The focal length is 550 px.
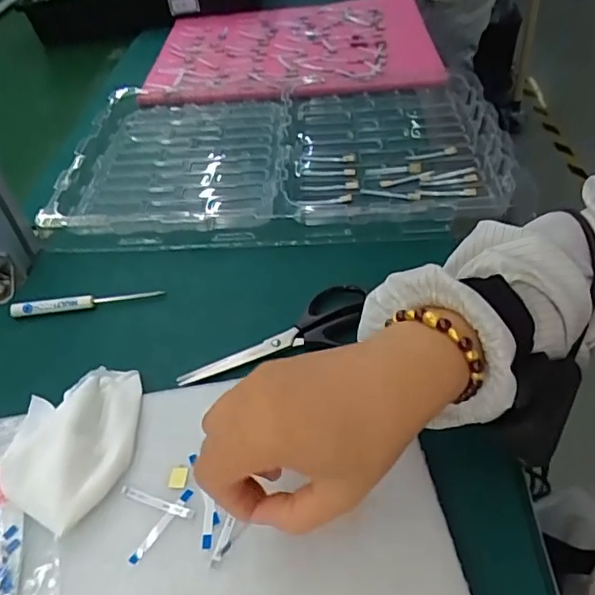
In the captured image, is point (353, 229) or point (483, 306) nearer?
point (483, 306)

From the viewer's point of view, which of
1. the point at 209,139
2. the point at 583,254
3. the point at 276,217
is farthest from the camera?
the point at 209,139

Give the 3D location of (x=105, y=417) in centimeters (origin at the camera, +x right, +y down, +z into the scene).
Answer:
(-12.8, 8.0, 36.5)

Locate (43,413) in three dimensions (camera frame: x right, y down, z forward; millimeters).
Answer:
(-172, 78, 370)

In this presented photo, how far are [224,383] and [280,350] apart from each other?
5.3 centimetres

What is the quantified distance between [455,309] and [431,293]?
0.055ft

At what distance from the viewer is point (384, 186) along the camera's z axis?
0.563 meters

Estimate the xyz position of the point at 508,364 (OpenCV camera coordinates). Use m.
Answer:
(0.110, 0.035, 0.284)

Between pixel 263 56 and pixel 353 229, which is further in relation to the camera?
pixel 263 56

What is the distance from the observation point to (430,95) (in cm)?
66.7

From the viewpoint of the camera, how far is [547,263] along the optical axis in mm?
333

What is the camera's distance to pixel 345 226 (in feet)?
1.691

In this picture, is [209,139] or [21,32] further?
[21,32]

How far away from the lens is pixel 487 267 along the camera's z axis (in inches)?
13.05

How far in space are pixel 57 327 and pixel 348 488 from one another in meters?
0.313

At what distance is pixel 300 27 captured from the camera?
84.7cm

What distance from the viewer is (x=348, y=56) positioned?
751 mm

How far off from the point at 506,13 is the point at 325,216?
1.185 metres

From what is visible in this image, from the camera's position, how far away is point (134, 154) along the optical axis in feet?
2.141

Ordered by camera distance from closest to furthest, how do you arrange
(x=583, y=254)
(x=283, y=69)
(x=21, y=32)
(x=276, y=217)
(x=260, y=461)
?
(x=260, y=461) → (x=583, y=254) → (x=276, y=217) → (x=283, y=69) → (x=21, y=32)

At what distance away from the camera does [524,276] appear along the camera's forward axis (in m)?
0.321

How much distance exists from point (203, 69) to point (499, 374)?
68.9cm

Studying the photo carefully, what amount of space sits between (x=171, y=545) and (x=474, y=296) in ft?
0.730
